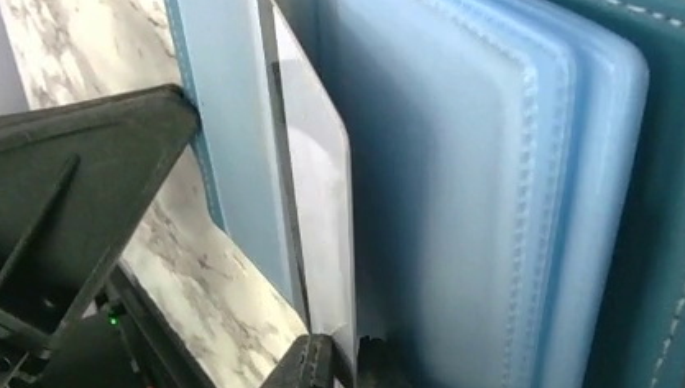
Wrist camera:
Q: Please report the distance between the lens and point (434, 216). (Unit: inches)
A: 4.1 inches
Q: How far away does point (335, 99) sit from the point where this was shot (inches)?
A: 4.9 inches
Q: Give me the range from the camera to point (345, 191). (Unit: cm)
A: 11.1 centimeters
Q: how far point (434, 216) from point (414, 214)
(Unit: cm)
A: 0.6 centimeters
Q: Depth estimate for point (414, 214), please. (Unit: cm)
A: 11.0 centimeters
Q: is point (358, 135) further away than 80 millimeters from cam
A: Yes
